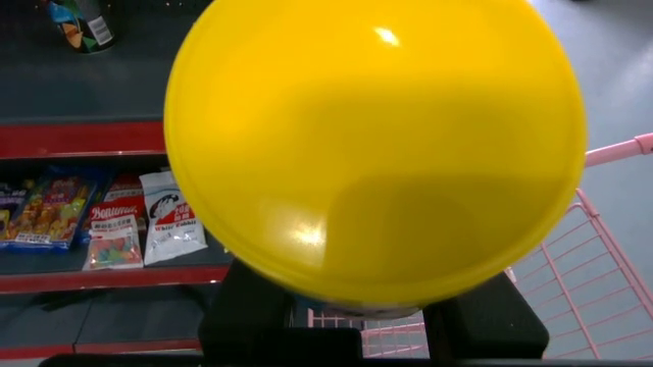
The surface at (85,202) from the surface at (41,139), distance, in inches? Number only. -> 17.7
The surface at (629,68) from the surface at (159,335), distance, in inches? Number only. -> 110.1
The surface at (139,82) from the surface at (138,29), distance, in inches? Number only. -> 6.4
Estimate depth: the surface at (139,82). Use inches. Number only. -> 17.3
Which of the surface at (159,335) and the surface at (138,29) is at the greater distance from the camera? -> surface at (159,335)
